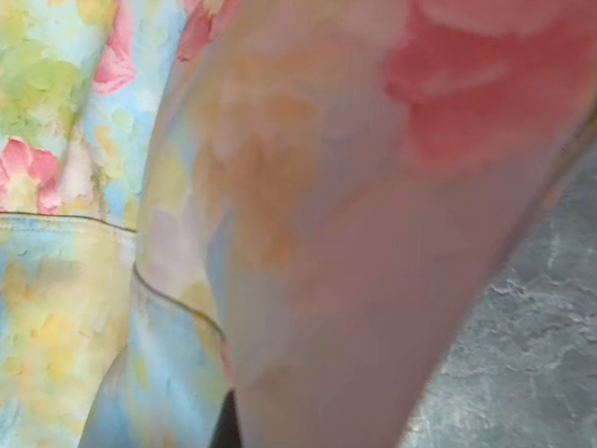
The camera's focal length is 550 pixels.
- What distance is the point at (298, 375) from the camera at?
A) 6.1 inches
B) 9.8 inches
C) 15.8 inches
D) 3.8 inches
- D)
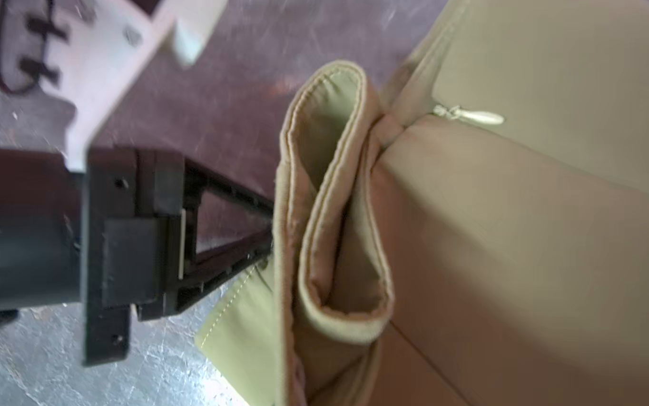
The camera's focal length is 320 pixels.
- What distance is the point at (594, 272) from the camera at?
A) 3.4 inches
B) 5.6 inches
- B)
